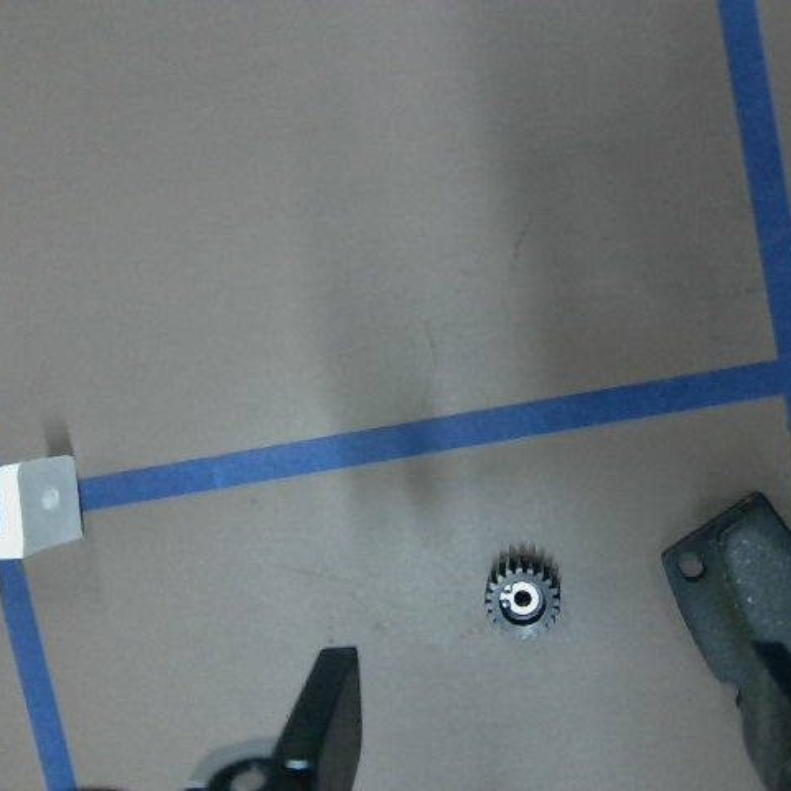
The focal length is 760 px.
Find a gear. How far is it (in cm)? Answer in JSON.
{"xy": [523, 594], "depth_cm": 22.5}
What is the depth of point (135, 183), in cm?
22.0
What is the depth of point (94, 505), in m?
0.230
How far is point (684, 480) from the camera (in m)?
0.220
